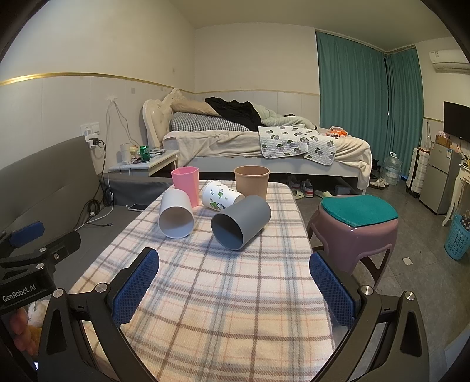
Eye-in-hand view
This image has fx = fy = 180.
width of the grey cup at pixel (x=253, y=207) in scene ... 2.6 in
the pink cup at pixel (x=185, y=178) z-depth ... 16.3 in
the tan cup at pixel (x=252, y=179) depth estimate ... 16.1 in
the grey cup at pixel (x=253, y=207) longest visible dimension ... 4.5 in
